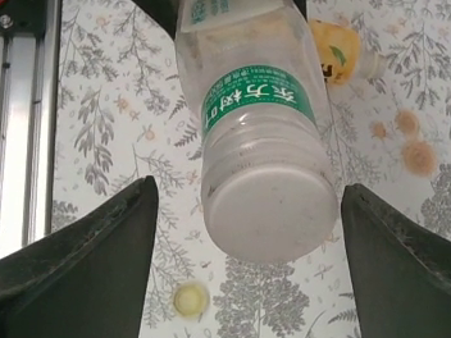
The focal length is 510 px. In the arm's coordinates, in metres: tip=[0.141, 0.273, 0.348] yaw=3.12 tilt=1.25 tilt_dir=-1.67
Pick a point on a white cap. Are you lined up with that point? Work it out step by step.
White cap: pixel (273, 210)
Spot straight below the gripper: (249, 193)
Error right in the picture ≈ 0.006 m
Error up in the picture ≈ -0.006 m
Picture right, in the arm's axes = (cos(yaw), sin(yaw)) = (cos(3.12), sin(3.12)) = (-1.000, 0.022)
Picture up, in the arm's axes = (-sin(yaw), cos(yaw)) = (-0.022, -1.000)
Move = error right * picture right + error up * picture up = 0.006 * (-1.000, 0.022) + (-0.006) * (-0.022, -1.000) = (-0.006, 0.006) m
Goal = tip + move = (0.141, 0.273) + (-0.006, 0.006) = (0.135, 0.279) m
Distance to move = sqrt((-0.006)^2 + 0.006^2) = 0.008 m
Lined up (within 0.02 m)? 0.008 < 0.02, so yes
